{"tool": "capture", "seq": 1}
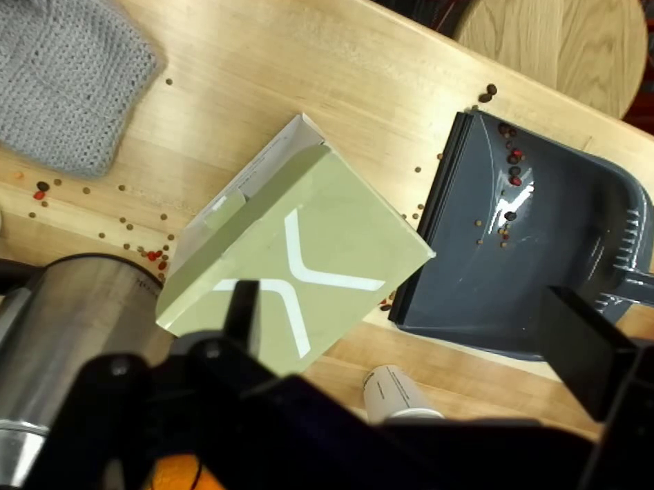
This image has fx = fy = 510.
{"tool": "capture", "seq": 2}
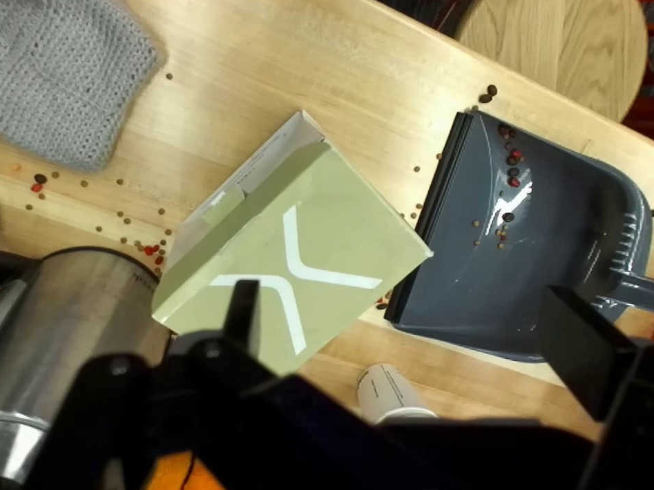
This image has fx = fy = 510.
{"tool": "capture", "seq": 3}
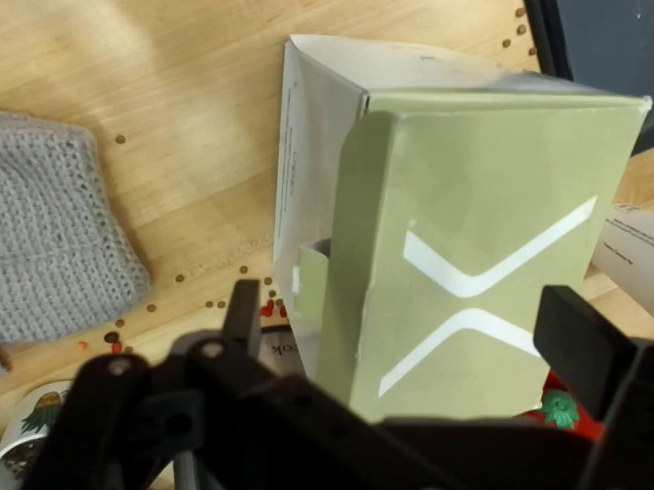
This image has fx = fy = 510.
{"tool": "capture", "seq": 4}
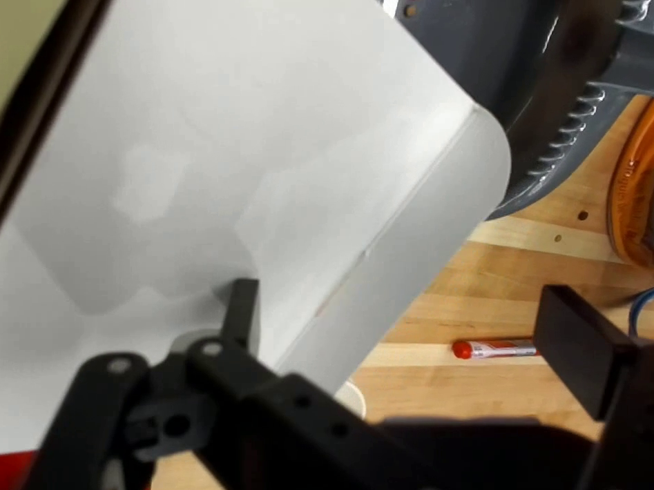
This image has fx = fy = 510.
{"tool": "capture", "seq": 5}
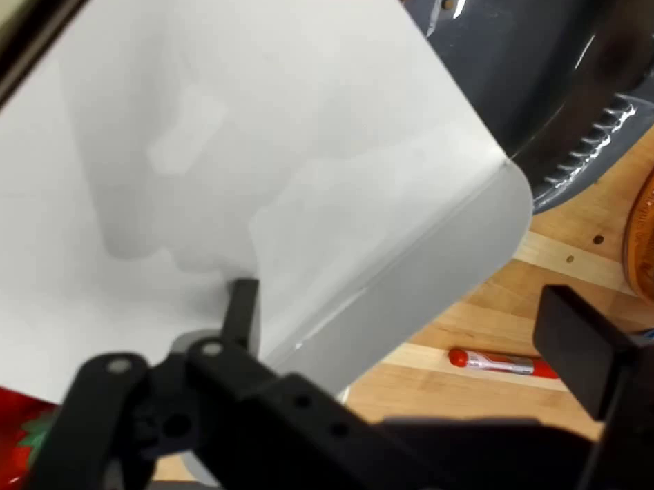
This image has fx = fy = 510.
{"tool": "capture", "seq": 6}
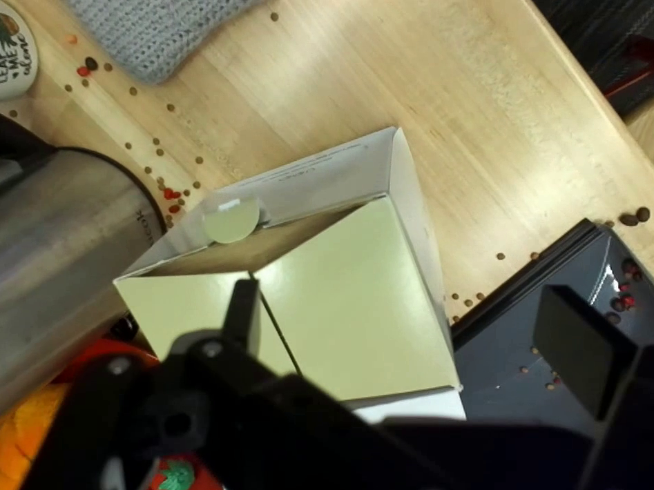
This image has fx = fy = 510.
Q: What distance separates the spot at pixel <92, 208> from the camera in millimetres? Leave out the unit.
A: 361
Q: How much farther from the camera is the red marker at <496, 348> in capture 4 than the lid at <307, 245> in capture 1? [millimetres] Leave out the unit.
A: 154
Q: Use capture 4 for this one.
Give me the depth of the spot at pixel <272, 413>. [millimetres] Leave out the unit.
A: 86
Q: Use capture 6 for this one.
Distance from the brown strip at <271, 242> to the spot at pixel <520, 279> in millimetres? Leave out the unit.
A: 231
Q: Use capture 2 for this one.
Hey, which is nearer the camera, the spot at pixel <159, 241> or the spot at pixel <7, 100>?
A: spot at pixel <7, 100>
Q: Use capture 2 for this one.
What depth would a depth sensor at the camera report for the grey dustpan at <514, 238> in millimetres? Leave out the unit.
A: 528
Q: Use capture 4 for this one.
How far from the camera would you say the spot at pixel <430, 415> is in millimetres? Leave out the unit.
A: 510
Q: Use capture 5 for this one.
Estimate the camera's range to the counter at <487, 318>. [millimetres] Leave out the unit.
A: 451
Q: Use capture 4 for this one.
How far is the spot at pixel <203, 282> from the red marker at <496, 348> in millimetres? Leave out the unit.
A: 386
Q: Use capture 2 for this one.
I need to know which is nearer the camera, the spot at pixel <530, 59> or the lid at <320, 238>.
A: lid at <320, 238>
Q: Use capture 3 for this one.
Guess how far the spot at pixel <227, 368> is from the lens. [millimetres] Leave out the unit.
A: 106
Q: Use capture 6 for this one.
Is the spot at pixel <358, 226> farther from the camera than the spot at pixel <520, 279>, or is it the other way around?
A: spot at pixel <520, 279>
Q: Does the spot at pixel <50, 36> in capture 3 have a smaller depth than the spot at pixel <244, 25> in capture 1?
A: Yep
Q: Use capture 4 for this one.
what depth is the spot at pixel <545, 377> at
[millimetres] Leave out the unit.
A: 564
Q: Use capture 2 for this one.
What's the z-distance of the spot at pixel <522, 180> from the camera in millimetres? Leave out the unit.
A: 508
